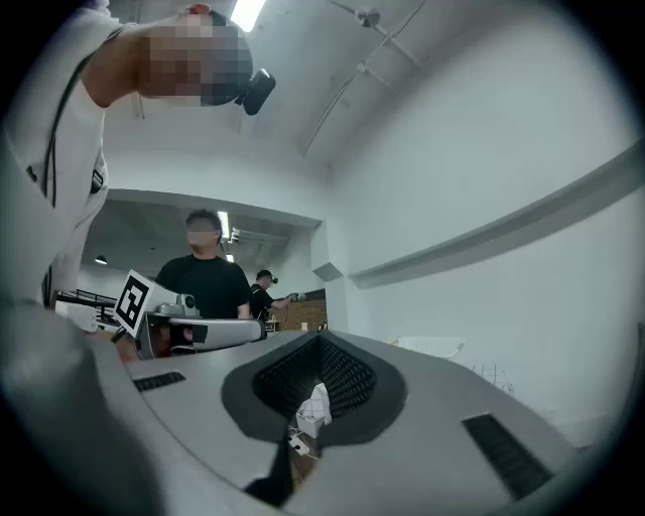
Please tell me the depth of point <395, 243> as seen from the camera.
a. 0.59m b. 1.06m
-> b.
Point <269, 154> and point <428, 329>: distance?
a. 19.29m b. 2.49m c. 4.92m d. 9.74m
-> b.
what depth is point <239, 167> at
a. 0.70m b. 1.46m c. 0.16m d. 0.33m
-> b.
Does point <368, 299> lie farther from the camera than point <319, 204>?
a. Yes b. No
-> b.
